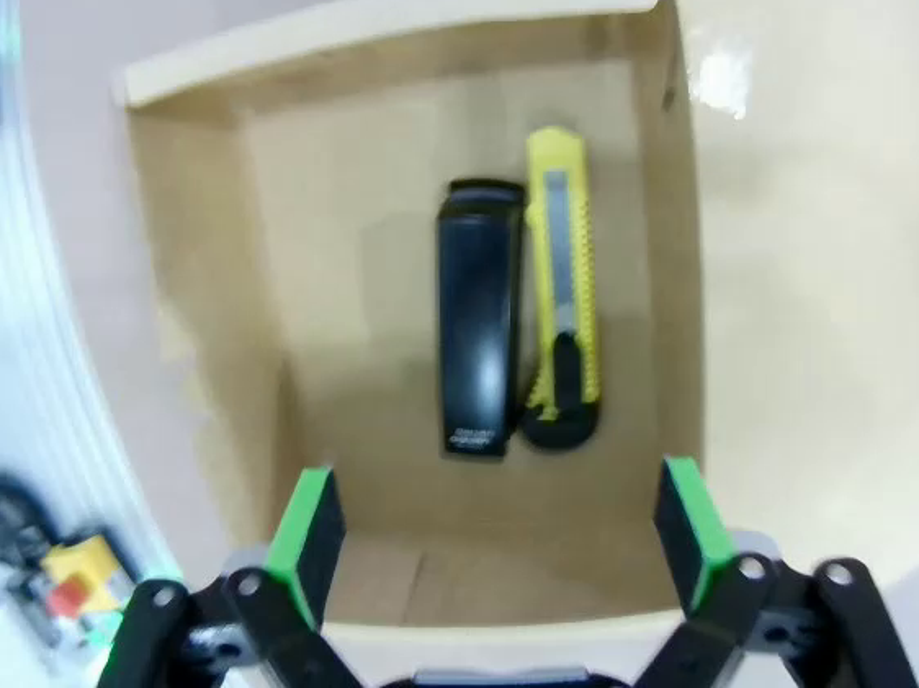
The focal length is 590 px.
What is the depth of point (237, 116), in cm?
25.3
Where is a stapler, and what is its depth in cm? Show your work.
Position in the image: (476, 321)
Endpoints: (480, 180), (480, 456)
Apparent size = 456 - 180 = 276 px
True size ≈ 11.8 cm
Depth = focal length * true size / apparent size = 590 * 11.8 / 276 = 25.2 cm
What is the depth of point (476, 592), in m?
0.24
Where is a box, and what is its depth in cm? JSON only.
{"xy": [198, 280], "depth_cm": 22.0}
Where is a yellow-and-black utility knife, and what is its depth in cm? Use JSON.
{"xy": [560, 288], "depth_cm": 25.4}
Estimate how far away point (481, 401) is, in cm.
24.3
